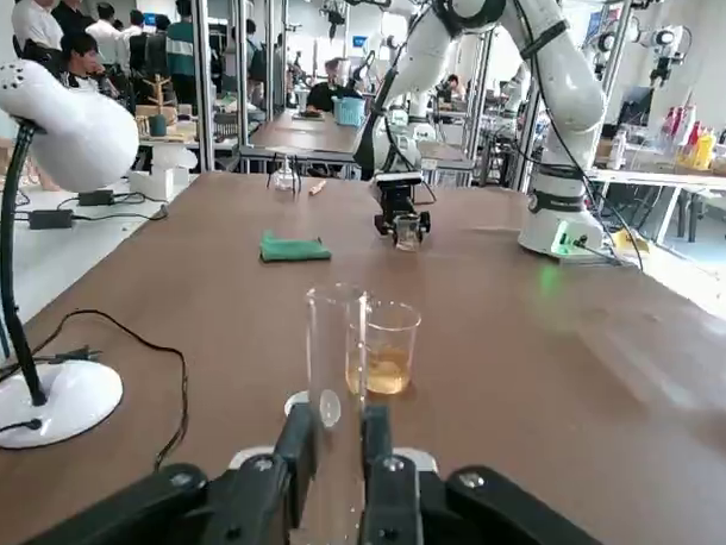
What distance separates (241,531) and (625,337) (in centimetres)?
83.3

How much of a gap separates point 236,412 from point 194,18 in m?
1.618

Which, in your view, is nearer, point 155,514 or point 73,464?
point 155,514

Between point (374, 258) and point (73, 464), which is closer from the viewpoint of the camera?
point (73, 464)

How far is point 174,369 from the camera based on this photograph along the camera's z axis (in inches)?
23.71

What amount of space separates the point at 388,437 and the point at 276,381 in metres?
0.490

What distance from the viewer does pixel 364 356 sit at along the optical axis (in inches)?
5.42

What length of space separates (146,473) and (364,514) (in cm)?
44.5

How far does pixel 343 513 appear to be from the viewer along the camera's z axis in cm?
14.5

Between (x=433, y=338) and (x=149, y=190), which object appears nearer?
(x=433, y=338)

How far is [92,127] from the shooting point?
18.54 inches

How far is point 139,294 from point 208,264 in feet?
0.541

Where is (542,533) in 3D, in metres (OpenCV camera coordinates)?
(0.033, 0.049, 0.084)

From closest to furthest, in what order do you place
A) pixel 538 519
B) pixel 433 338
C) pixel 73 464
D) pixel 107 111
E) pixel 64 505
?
pixel 538 519 < pixel 64 505 < pixel 73 464 < pixel 107 111 < pixel 433 338

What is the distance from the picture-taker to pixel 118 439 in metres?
0.483

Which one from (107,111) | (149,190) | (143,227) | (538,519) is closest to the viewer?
(538,519)

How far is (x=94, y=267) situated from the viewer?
34.31 inches

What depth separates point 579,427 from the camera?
21.74 inches

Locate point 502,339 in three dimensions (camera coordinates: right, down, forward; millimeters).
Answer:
(224, 108, 735)

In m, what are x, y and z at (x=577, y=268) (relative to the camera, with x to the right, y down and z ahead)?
(0.491, -0.009, 1.049)

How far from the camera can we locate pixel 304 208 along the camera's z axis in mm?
1345

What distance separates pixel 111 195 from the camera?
1.282 metres

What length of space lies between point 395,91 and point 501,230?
18.65 inches
